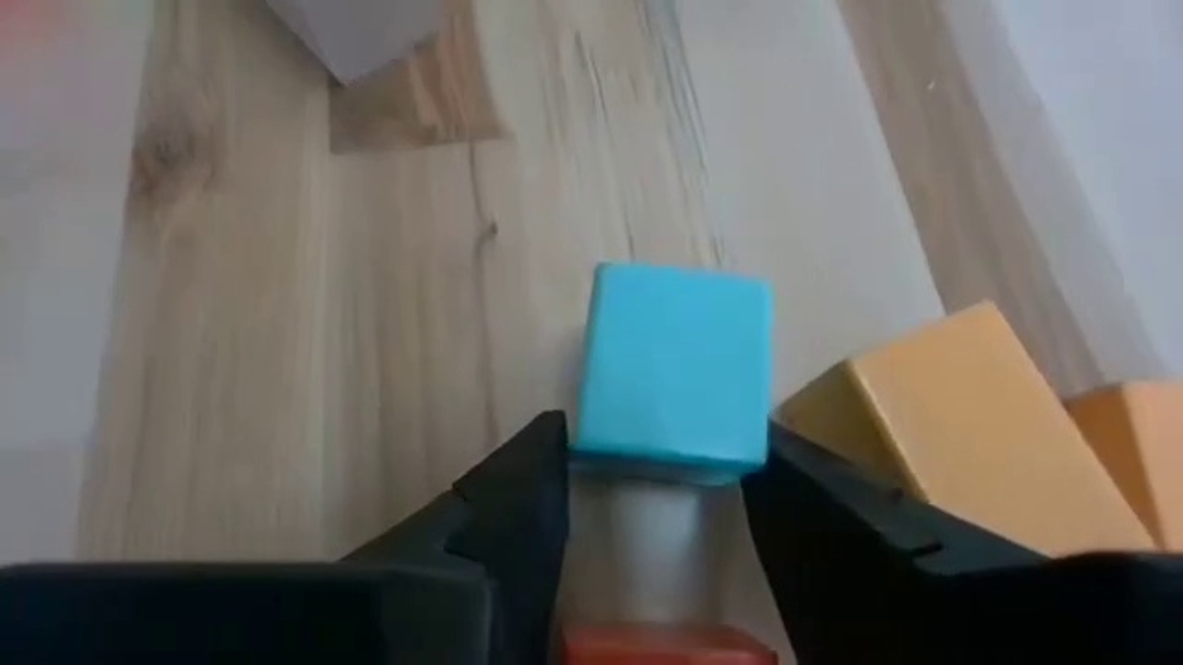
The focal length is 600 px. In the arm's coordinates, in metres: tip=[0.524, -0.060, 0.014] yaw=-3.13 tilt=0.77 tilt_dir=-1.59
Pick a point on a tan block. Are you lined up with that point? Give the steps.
Tan block: at (934, 409)
Going straight down, the gripper lands at: (659, 438)
Error right in the picture ≈ 0.041 m
Error up in the picture ≈ 0.001 m
Picture right, in the arm's axes = (cos(yaw), sin(yaw)) = (cos(-3.13), sin(-3.13)) = (-1.000, -0.012)
Picture up, in the arm's axes = (-sin(yaw), cos(yaw)) = (0.012, -1.000)
Move = error right × picture right + error up × picture up = 0.041 × (-1.000, -0.012) + 0.001 × (0.012, -1.000) = (-0.041, -0.001) m
Goal = tip + move = (0.524, -0.060) + (-0.041, -0.001) = (0.483, -0.061) m
Distance to move = √((-0.041)² + (-0.001)²) = 0.041 m
Lined up (within 0.02 m)? 0.041 ≥ 0.02, so no
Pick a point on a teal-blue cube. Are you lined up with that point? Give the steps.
Teal-blue cube: at (679, 320)
Going straight down, the gripper lands at: (659, 438)
Error right in the picture ≈ 0.001 m
Error up in the picture ≈ 0.014 m
Picture right, in the arm's axes = (cos(yaw), sin(yaw)) = (cos(-3.13), sin(-3.13)) = (-1.000, -0.012)
Picture up, in the arm's axes = (-sin(yaw), cos(yaw)) = (0.012, -1.000)
Move = error right × picture right + error up × picture up = 0.001 × (-1.000, -0.012) + 0.014 × (0.012, -1.000) = (-0.001, -0.014) m
Goal = tip + move = (0.524, -0.060) + (-0.001, -0.014) = (0.523, -0.074) m
Distance to move = √((-0.001)² + (-0.014)²) = 0.014 m
Lined up (within 0.02 m)? 0.014 < 0.02, so yes
